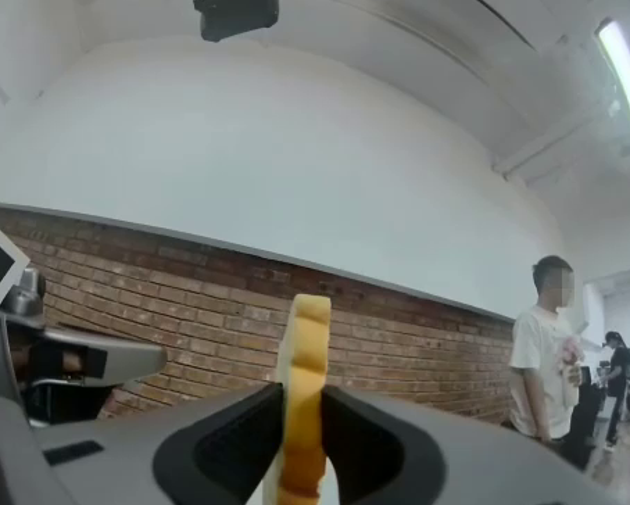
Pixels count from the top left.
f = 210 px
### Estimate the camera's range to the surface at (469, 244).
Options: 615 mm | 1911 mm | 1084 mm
1084 mm

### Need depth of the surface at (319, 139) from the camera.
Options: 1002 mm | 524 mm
1002 mm

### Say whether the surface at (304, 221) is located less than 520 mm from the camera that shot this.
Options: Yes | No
No

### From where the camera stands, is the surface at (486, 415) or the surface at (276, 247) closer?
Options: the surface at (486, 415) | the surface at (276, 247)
the surface at (276, 247)

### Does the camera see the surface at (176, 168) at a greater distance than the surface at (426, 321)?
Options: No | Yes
No

